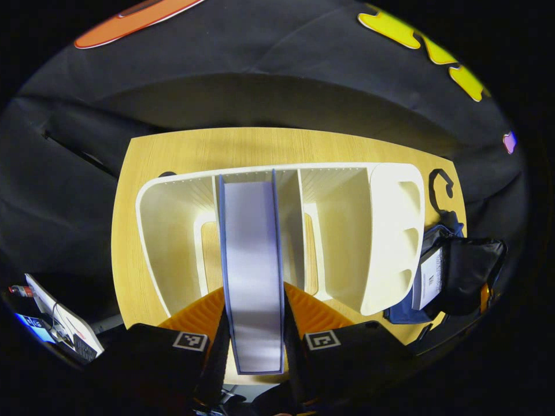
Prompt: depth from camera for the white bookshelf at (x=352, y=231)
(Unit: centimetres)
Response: Close to 22.6 cm.

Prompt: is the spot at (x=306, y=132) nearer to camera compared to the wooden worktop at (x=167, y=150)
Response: no

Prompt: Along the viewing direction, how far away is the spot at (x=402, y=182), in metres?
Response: I'd estimate 0.186 m.

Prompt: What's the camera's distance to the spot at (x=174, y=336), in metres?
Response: 0.055 m.

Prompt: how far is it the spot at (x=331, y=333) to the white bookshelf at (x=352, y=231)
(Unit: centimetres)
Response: My estimate is 17.9 cm.

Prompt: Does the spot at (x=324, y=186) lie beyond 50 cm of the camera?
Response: no

